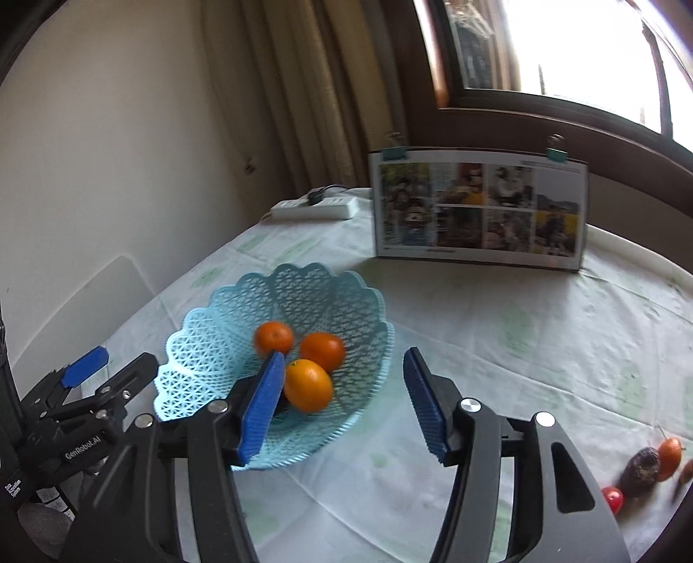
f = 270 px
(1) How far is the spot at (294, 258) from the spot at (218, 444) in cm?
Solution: 36.0 centimetres.
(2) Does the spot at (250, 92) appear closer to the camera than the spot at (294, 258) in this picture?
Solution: No.
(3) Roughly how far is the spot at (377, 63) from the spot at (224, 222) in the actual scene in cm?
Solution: 66.9 centimetres.
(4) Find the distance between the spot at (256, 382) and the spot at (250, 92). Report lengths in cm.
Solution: 91.1 centimetres.
